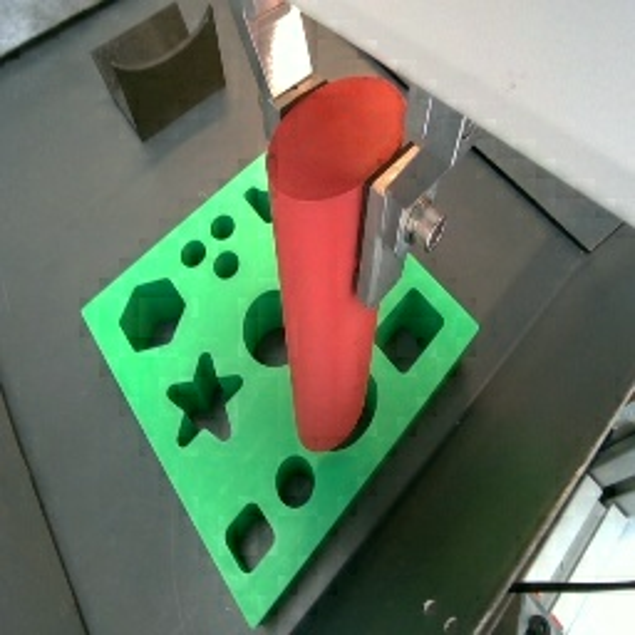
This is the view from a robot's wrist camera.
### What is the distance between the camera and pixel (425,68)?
Approx. 80 mm

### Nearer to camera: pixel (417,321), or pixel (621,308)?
Pixel (621,308)

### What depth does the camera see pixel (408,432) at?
Approx. 316 mm

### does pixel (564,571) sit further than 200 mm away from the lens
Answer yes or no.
Yes

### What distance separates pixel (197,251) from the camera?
Approx. 351 mm

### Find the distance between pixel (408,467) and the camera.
Approx. 314 mm

